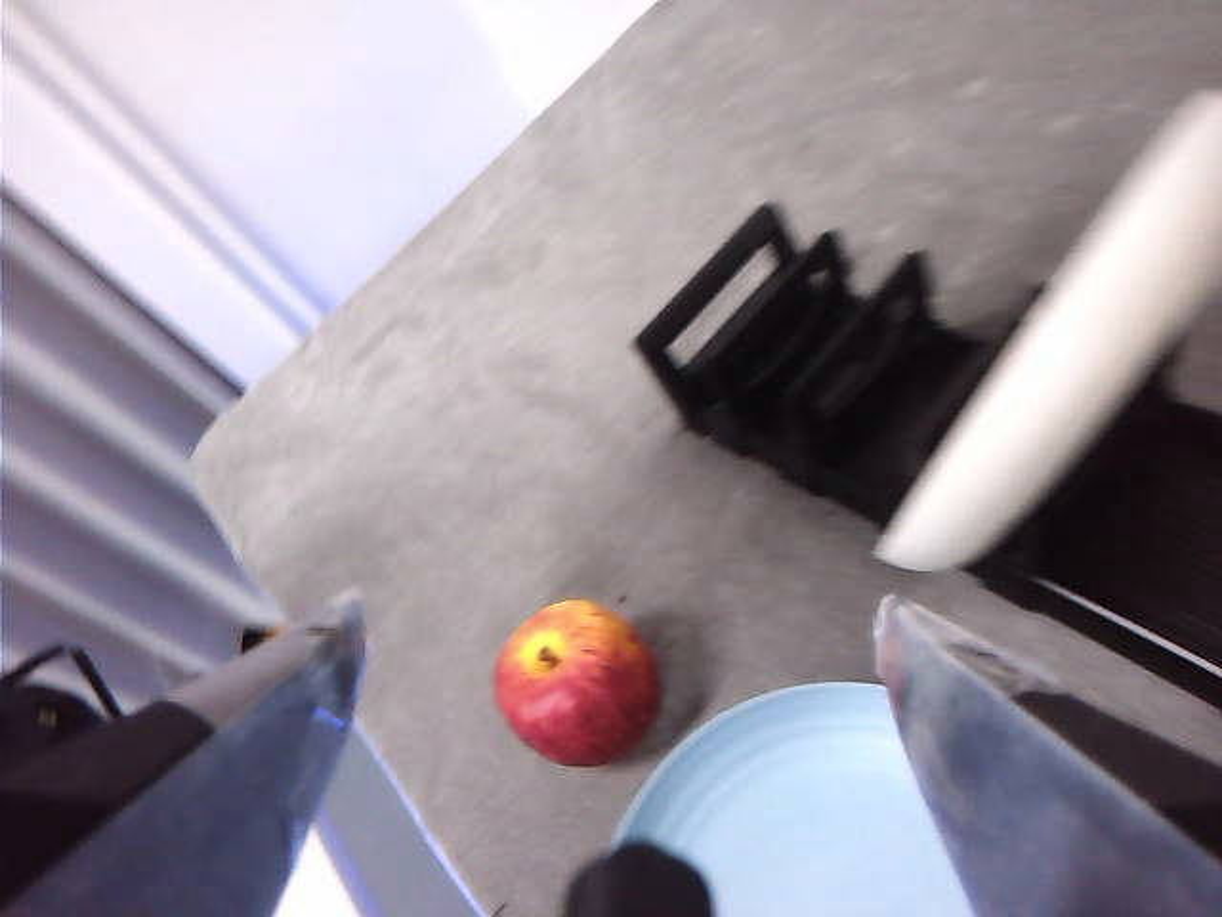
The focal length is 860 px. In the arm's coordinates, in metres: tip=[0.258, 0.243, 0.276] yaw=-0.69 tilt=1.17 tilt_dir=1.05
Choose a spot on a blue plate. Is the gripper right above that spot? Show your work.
Blue plate: at (802, 812)
Where the gripper would land: below the image
Offset right in the image ≈ -0.024 m
Offset up in the image ≈ 0.068 m
Image right, in the arm's axes = (cos(yaw), sin(yaw)) = (cos(-0.69), sin(-0.69)) = (0.771, -0.637)
Image up, in the arm's axes = (-sin(yaw), cos(yaw)) = (0.637, 0.771)
Move = offset right * image right + offset up * image up = -0.024 * (0.771, -0.637) + 0.068 * (0.637, 0.771) = (0.025, 0.068) m
New position = tip + move = (0.258, 0.243) + (0.025, 0.068) = (0.283, 0.311) m
Length of the move = sqrt(0.025^2 + 0.068^2) = 0.072 m
Lined up (within 0.02 m)? 0.072 >= 0.02, so no
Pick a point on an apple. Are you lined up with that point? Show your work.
Apple: at (577, 681)
Where the gripper would land: below the image
Offset right in the image ≈ -0.103 m
Offset up in the image ≈ 0.116 m
Image right, in the arm's axes = (cos(yaw), sin(yaw)) = (cos(-0.69), sin(-0.69)) = (0.771, -0.637)
Image up, in the arm's axes = (-sin(yaw), cos(yaw)) = (0.637, 0.771)
Move = offset right * image right + offset up * image up = -0.103 * (0.771, -0.637) + 0.116 * (0.637, 0.771) = (-0.006, 0.155) m
New position = tip + move = (0.258, 0.243) + (-0.006, 0.155) = (0.252, 0.398) m
Length of the move = sqrt((-0.006)^2 + 0.155^2) = 0.155 m
Lined up (within 0.02 m)? 0.155 >= 0.02, so no
